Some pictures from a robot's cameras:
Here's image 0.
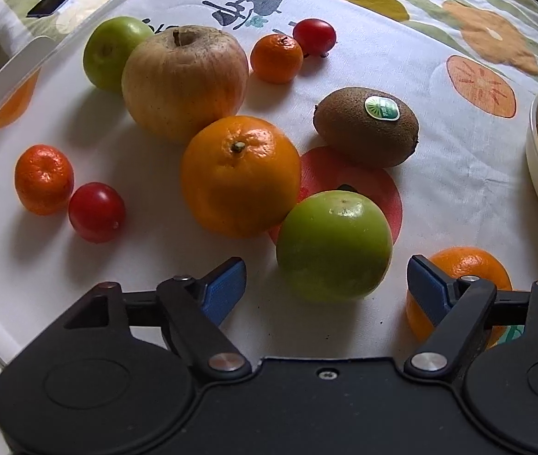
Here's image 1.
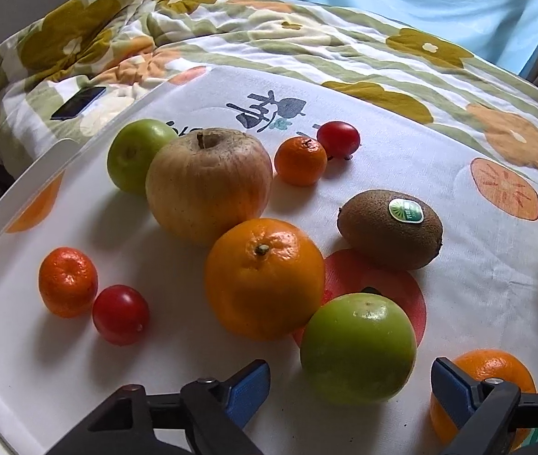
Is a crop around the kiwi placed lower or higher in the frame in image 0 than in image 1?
Higher.

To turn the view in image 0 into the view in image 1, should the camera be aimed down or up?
Up.

